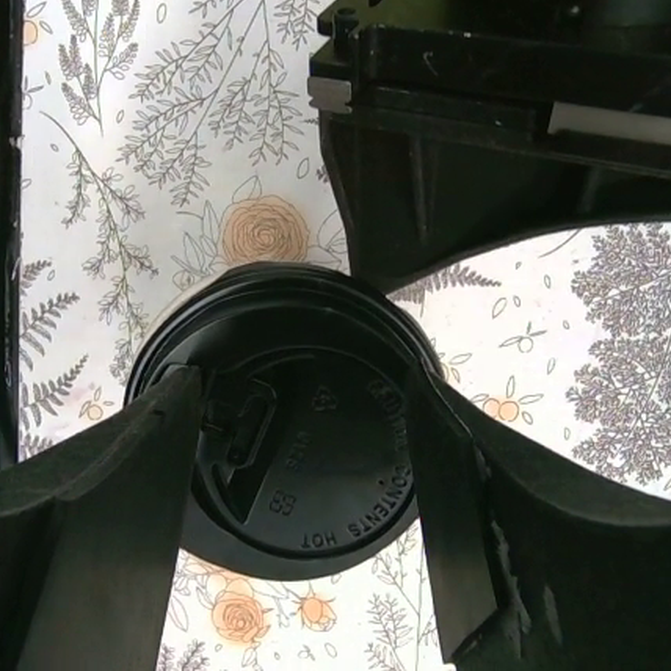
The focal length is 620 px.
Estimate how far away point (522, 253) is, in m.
0.268
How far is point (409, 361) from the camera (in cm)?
15.3
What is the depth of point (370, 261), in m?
0.188
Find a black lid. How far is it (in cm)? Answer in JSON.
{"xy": [304, 353], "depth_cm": 15.1}
